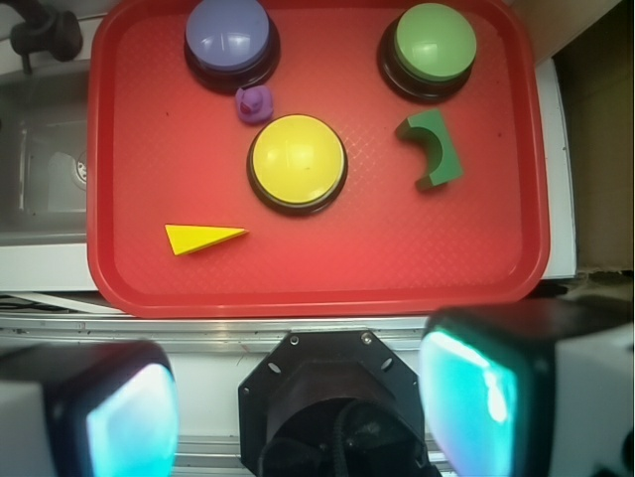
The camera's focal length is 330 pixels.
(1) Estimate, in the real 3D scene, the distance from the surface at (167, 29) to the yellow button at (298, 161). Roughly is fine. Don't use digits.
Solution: Seven inches
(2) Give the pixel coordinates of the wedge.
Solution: (202, 238)
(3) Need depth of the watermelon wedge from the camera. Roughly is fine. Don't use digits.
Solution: Watermelon wedge not visible
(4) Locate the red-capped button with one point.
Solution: Can't see any red-capped button
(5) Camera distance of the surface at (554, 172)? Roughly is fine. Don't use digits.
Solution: Twelve inches
